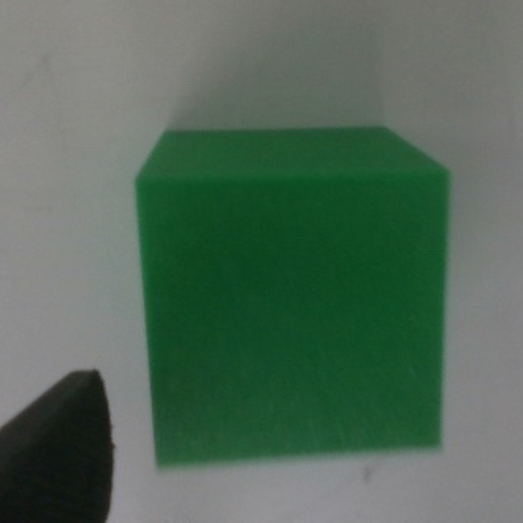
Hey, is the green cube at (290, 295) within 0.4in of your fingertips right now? no
